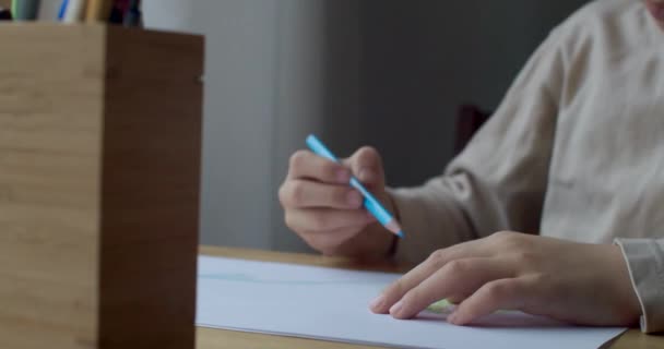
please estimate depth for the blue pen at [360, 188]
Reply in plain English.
94.6 cm.
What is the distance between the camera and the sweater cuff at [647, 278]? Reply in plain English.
Roughly 79.2 cm.
